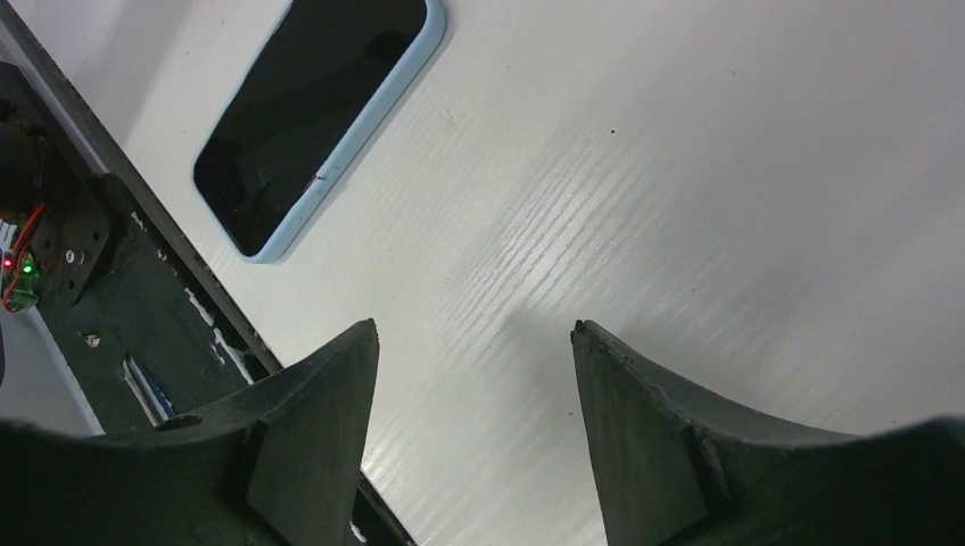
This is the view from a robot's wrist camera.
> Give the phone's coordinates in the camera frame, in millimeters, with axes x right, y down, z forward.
-59, -94, 213
